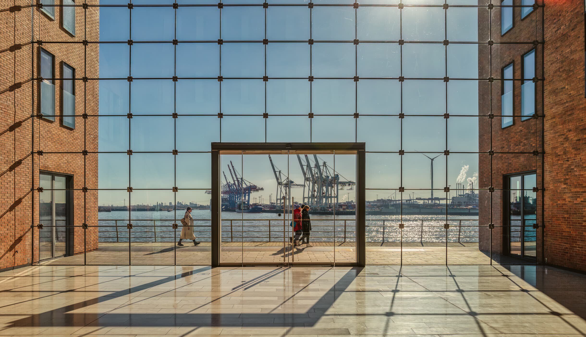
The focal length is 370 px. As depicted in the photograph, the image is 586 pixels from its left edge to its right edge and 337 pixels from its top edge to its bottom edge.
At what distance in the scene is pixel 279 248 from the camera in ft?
38.5

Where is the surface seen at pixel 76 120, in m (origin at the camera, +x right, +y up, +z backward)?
(-6.38, 1.42, -10.88)

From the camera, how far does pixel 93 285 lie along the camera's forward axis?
24.4 ft

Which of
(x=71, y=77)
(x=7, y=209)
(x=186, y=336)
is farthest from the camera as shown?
(x=71, y=77)

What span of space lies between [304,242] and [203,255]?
12.2 feet

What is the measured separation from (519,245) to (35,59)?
14.3 meters

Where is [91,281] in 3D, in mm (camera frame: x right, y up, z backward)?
(-4249, -2392, -7797)

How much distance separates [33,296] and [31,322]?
162cm

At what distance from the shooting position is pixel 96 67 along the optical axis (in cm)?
1106

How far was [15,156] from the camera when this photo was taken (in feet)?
30.9

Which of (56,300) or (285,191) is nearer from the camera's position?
(56,300)

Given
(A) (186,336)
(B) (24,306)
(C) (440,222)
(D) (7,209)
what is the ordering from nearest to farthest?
1. (A) (186,336)
2. (B) (24,306)
3. (D) (7,209)
4. (C) (440,222)

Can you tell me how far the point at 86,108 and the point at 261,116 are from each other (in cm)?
521

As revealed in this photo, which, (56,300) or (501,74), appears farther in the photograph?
(501,74)

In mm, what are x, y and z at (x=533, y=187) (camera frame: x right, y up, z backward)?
(6651, -525, -10219)

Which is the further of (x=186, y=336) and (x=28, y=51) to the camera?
(x=28, y=51)

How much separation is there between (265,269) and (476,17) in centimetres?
938

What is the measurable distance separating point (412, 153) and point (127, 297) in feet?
26.2

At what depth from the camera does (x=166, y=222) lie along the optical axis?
2445cm

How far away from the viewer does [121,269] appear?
9.17 meters

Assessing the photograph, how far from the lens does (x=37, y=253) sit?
9961 millimetres

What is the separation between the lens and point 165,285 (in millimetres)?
7379

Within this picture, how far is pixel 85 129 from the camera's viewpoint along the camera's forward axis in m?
10.3
